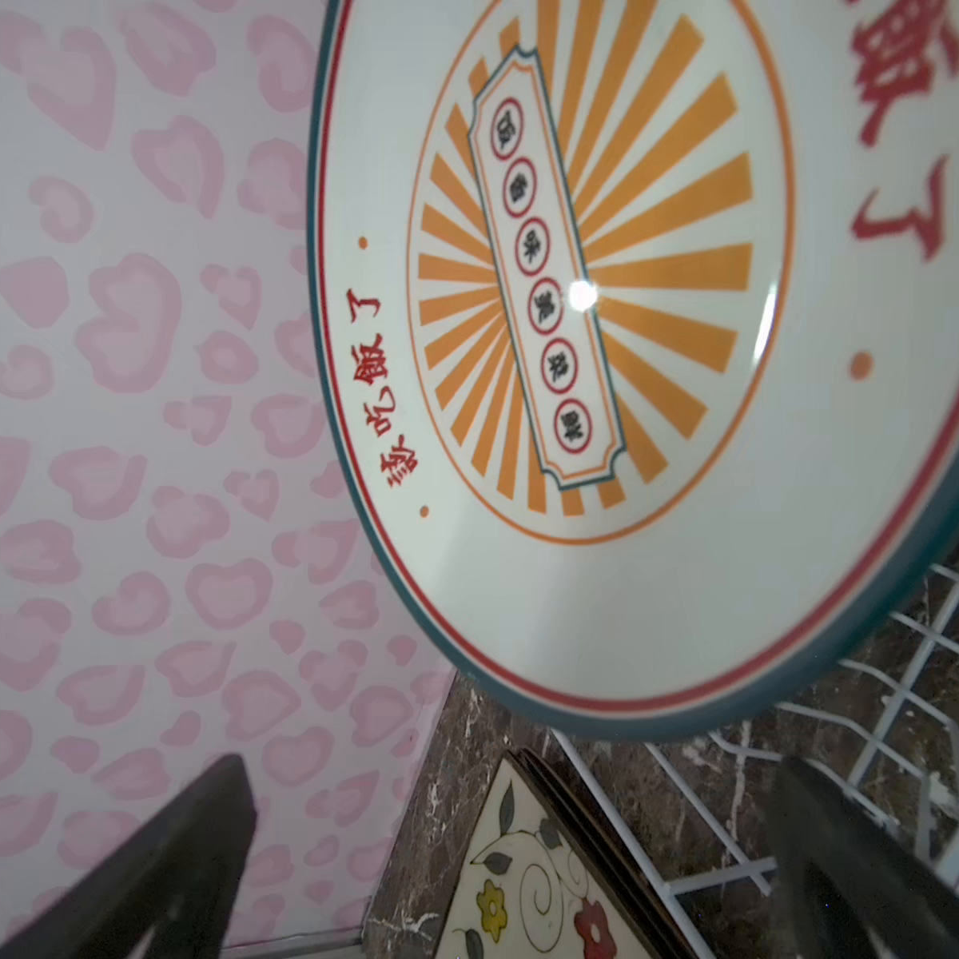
How much approach distance remains between the fingertips and the dish rack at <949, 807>?
a: 8.5 cm
b: 16.8 cm
a: 8.5 cm
In this image, is the plate at <698, 244> less than 21 cm from the tips of the fingers?
a: Yes
b: No
a: Yes
Find the gripper-frame vertical offset from the pointing axis to the dish rack.
a: up: 13.6 cm
b: down: 13.6 cm
b: down: 13.6 cm
Figure out whether the dish rack lies left or right of the hand.
a: left
b: right
b: right
